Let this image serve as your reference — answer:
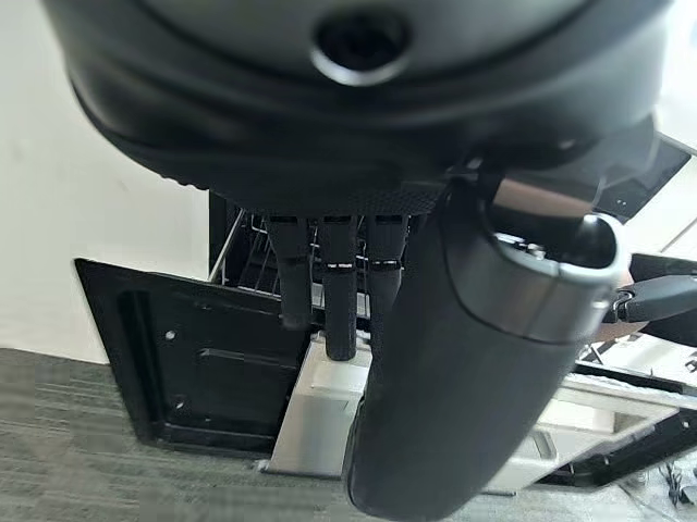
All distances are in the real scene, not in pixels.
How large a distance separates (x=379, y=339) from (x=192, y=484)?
0.66m

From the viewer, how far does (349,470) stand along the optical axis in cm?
8.7

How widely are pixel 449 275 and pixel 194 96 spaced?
0.156 feet

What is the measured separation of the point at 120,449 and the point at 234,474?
21.0 centimetres

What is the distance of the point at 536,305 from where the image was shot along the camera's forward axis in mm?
49

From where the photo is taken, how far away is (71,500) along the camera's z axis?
522mm

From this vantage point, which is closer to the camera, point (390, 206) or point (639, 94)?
point (639, 94)

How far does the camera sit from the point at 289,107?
49 mm

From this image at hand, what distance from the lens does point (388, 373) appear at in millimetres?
69

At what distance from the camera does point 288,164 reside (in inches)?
2.38

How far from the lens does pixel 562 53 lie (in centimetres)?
4.0

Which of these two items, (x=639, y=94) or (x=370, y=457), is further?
(x=370, y=457)

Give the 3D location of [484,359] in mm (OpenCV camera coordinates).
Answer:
(21, 15, 56)

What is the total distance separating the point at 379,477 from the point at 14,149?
0.58m

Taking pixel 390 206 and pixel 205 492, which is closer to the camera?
pixel 390 206

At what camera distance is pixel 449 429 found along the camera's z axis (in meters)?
0.07

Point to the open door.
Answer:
[186,360]

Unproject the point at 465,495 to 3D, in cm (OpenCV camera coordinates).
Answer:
(2.3, 5.1, 7.6)
